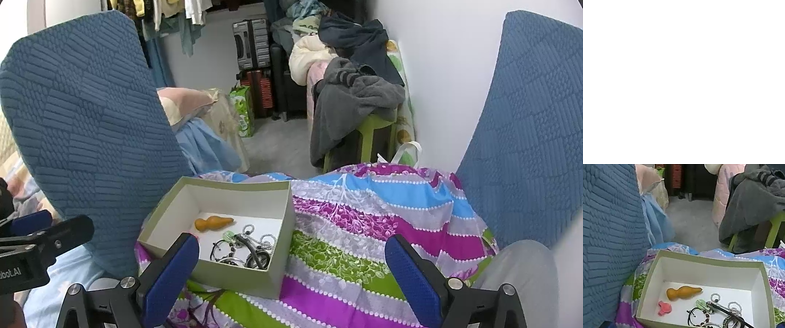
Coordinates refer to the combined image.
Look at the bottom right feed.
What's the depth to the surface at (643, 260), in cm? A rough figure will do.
About 49 cm.
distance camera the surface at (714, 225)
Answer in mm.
About 1461 mm.
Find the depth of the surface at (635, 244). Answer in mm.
About 436 mm.
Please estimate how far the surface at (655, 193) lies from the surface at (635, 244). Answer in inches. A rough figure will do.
About 18 in.
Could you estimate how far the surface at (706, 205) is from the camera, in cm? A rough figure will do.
About 172 cm.
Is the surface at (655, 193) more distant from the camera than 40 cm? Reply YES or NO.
YES.
